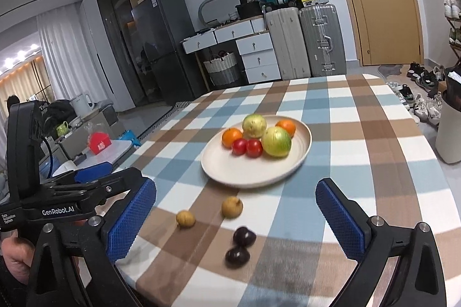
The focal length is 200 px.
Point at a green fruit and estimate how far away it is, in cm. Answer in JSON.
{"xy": [277, 141], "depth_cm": 30.1}
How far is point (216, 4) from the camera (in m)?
2.042
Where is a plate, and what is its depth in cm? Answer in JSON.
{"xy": [241, 172], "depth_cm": 32.0}
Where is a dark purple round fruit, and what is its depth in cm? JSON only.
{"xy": [245, 237], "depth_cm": 19.2}
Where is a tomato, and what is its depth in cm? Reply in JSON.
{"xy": [254, 147], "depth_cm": 33.2}
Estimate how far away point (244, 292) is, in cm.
14.6
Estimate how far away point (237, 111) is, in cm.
56.3
